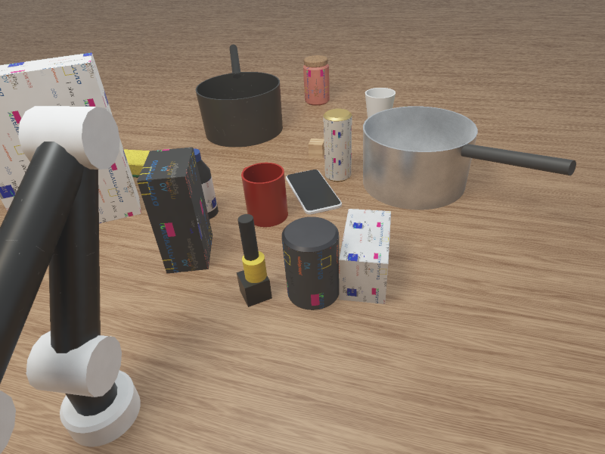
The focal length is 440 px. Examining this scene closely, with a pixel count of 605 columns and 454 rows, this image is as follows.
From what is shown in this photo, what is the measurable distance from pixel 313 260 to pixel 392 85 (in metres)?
0.93

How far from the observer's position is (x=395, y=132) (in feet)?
2.94

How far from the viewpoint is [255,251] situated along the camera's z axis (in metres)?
0.58

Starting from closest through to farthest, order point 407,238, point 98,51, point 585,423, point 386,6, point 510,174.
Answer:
point 585,423, point 407,238, point 510,174, point 98,51, point 386,6

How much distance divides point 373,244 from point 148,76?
49.40 inches

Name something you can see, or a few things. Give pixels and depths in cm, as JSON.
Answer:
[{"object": "cylinder", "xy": [248, 237], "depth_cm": 56.4}, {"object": "phone", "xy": [313, 191], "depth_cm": 83.5}, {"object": "box", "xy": [177, 209], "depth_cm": 61.4}, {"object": "pot", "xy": [240, 113], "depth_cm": 98.1}]

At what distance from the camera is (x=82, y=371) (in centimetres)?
40.4

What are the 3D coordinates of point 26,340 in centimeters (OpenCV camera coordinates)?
(-37.0, 15.2, 58.8)

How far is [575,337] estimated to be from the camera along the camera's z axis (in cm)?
54.1

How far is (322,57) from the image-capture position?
1176 mm

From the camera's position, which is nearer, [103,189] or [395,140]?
[103,189]

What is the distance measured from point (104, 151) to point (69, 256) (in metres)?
0.10

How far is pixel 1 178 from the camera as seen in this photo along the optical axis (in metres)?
0.70

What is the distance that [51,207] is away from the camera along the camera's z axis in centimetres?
37.3

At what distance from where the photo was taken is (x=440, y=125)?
0.87 metres

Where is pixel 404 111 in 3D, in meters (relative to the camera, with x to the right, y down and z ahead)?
(0.204, -0.230, 0.874)

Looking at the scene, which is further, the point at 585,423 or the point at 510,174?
the point at 510,174

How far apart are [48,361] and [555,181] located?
85.9 centimetres
